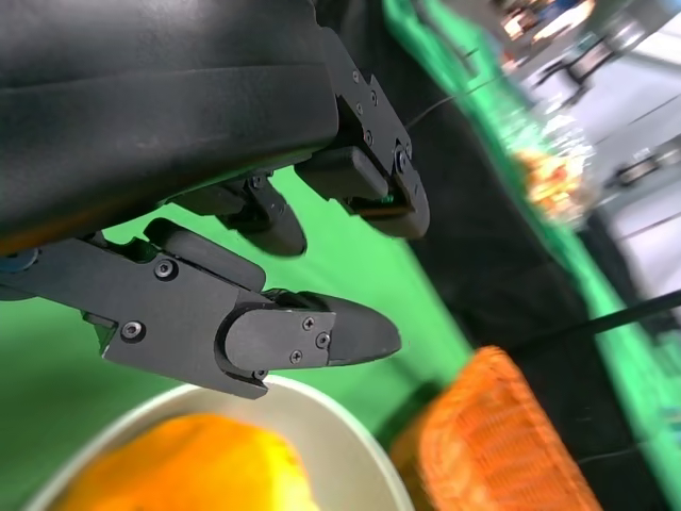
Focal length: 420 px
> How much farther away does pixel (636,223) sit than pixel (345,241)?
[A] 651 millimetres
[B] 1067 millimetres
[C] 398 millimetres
B
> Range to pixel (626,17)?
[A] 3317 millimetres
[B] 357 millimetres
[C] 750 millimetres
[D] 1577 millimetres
C
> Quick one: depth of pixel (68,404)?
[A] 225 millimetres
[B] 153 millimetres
A
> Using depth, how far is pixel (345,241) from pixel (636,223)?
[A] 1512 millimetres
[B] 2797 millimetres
A
